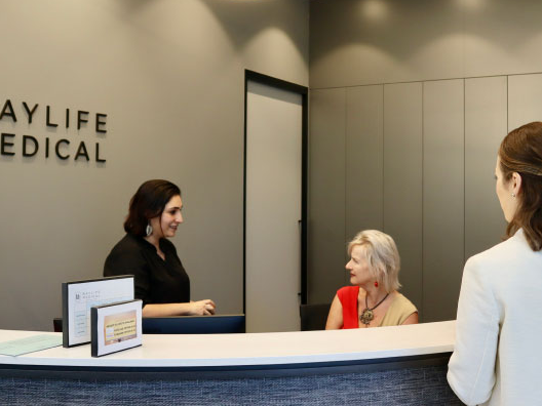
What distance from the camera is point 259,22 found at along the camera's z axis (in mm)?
6360

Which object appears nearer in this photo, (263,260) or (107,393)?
(107,393)

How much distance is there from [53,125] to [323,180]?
11.3ft

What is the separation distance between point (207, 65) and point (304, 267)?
252 centimetres

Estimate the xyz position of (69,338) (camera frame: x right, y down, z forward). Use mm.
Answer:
(-623, 420, 2072)

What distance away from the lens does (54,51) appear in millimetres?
4299

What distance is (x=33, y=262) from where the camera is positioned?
415cm

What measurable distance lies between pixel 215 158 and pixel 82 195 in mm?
1551

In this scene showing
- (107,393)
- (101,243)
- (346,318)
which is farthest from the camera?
(101,243)

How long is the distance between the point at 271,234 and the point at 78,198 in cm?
258

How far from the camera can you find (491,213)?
20.6 ft

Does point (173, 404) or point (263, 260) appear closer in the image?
point (173, 404)

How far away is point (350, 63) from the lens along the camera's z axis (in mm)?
6983

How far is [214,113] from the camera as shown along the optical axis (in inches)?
228

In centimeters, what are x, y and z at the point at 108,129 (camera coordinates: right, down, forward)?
(-115, -52, 473)

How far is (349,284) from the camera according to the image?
6.80m

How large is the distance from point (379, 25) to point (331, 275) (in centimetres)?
265

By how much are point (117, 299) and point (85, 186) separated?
2528 millimetres

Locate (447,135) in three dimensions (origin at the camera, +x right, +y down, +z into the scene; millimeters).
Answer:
(1726, -660, 6508)

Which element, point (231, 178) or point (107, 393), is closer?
point (107, 393)

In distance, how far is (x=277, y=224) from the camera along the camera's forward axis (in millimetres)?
6778

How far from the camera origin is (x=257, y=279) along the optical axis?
643cm

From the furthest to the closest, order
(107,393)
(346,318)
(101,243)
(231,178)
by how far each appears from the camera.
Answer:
(231,178) > (101,243) > (346,318) > (107,393)
